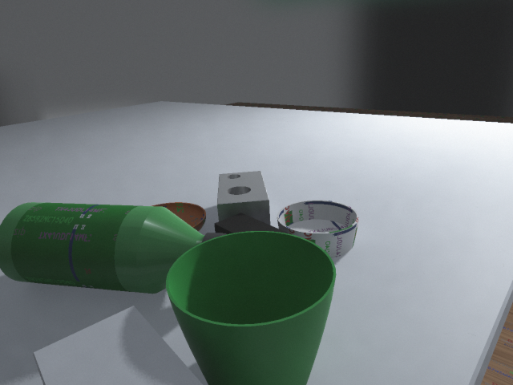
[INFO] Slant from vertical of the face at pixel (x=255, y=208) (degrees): 0
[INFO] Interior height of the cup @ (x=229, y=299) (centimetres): 6.4
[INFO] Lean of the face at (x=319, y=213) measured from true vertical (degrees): 8
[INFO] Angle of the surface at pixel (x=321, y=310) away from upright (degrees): 8
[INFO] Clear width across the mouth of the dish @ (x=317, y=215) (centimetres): 7.2
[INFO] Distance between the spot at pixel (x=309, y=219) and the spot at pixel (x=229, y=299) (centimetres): 17.1
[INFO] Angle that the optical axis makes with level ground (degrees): 21
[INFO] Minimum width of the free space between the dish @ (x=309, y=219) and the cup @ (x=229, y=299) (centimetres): 8.7
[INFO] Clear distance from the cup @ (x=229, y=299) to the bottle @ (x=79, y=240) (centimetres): 3.0
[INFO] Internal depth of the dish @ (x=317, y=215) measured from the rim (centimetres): 2.0
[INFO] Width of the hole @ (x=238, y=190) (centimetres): 2.5
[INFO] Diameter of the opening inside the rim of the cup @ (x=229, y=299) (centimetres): 8.4
